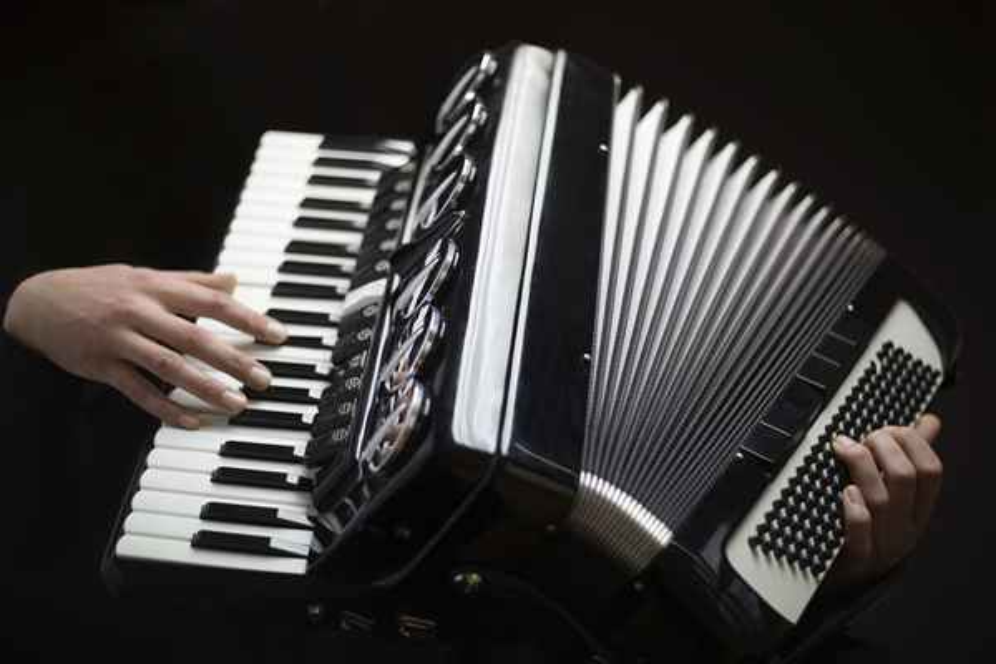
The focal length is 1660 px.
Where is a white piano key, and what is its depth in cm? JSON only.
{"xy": [203, 556], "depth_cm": 118.3}
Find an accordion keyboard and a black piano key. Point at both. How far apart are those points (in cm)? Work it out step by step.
Accordion keyboard: pixel (281, 420), depth ≈ 125.6 cm
Black piano key: pixel (238, 543), depth ≈ 118.5 cm
Difference in the image plane ≈ 8.7 cm
Depth difference = 125.6 − 118.5 = 7.1 cm
Distance = √(difference in the image plane² + depth difference²) = √(8.7² + 7.1²) = 11.2 cm
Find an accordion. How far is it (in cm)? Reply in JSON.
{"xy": [535, 364], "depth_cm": 112.3}
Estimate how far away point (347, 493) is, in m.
1.154
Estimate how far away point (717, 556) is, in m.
1.164
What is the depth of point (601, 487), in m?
1.112
